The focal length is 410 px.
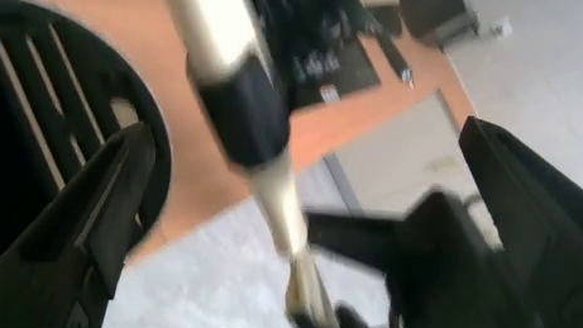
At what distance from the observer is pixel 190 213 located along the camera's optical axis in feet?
1.56

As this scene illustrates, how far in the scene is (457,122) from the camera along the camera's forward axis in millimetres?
1791

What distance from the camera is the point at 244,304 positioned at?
171.7 centimetres

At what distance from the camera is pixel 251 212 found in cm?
183.8

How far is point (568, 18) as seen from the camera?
1.62m

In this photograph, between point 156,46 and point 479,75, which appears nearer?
point 156,46

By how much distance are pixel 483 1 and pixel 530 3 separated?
179 millimetres

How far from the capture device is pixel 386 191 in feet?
6.57

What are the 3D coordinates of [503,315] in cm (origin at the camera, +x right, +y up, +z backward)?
(7.7, -5.5, -14.9)

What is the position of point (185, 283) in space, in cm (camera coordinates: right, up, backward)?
(-38.7, -43.4, -149.4)

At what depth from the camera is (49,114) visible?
0.18 meters

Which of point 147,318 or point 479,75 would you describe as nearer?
point 147,318

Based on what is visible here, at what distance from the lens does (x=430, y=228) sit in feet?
0.62

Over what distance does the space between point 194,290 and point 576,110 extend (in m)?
1.71

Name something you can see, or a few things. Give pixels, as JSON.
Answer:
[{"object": "black band", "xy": [243, 109]}]

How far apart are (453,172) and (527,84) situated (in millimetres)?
497

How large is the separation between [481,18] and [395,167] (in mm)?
758

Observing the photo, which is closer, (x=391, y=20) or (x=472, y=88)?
(x=391, y=20)
